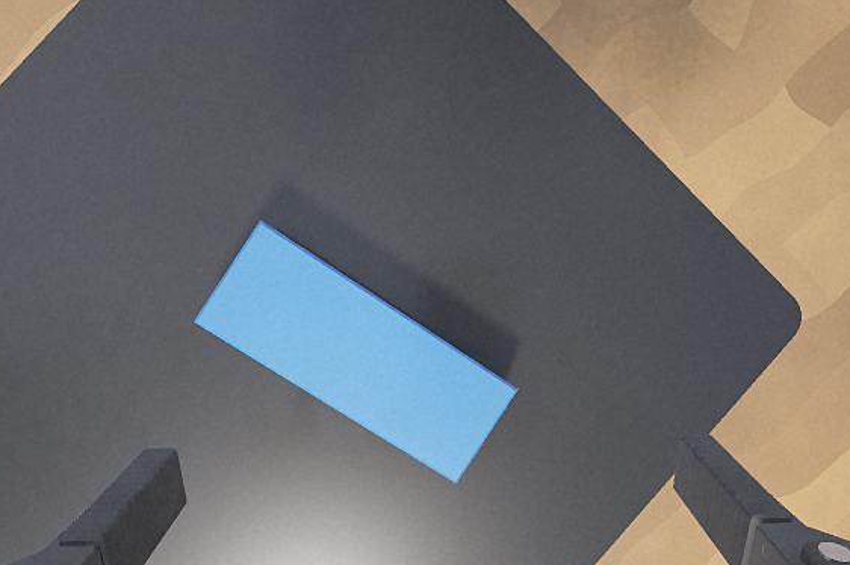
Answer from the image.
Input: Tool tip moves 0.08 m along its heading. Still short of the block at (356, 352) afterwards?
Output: yes
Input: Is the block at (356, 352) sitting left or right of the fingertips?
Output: left
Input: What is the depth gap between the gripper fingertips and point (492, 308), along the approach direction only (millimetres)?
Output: 136 mm
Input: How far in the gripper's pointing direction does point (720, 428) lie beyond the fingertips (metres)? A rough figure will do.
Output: 0.13 m
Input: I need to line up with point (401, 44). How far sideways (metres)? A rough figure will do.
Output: 0.01 m to the left
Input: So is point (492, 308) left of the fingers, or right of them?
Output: right
